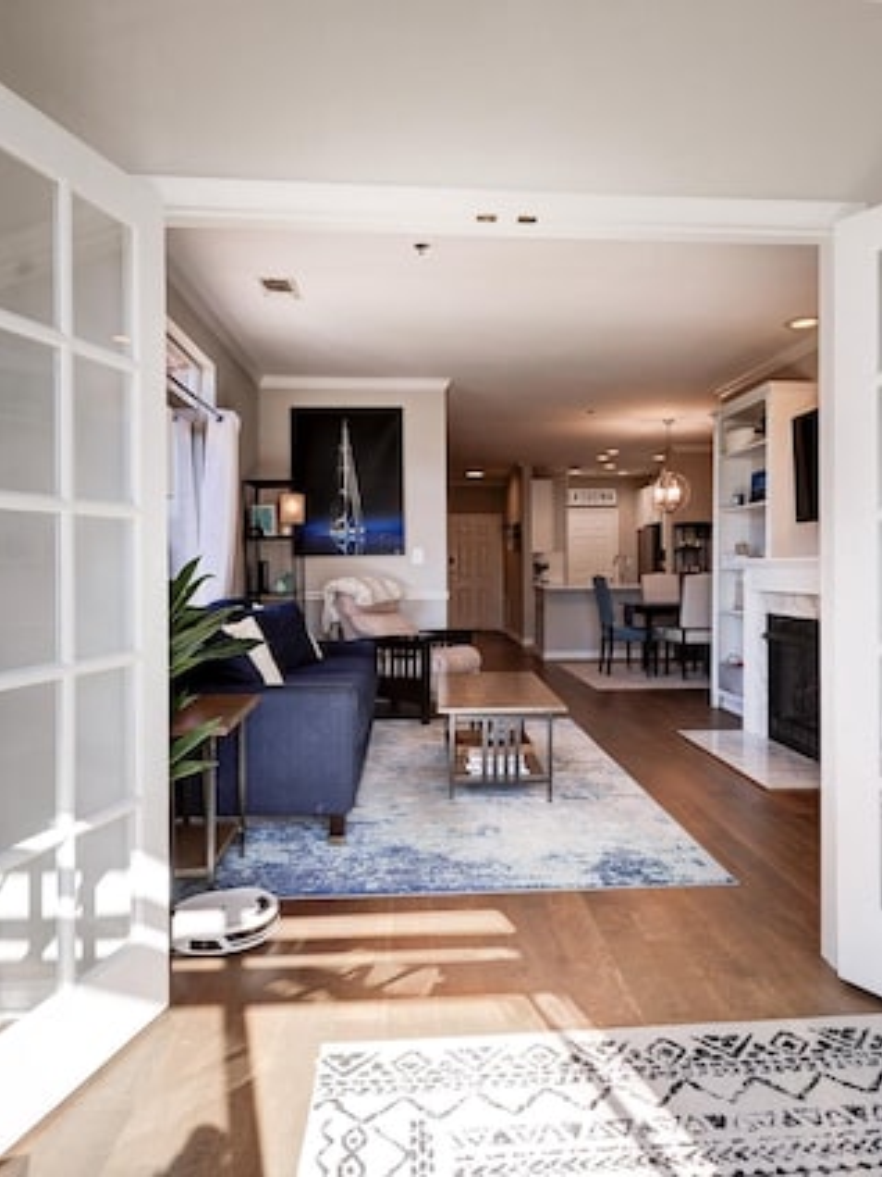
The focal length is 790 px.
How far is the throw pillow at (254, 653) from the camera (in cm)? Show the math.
Opposite edges: (237, 620), (283, 684)
Real span ≈ 36.7 cm
Span in pixels = √((283 − 237)² + (684 − 620)²) = 79 px
Depth = focal length × real span ÷ span in pixels = 790 × 36.7 ÷ 79 = 367.0 cm
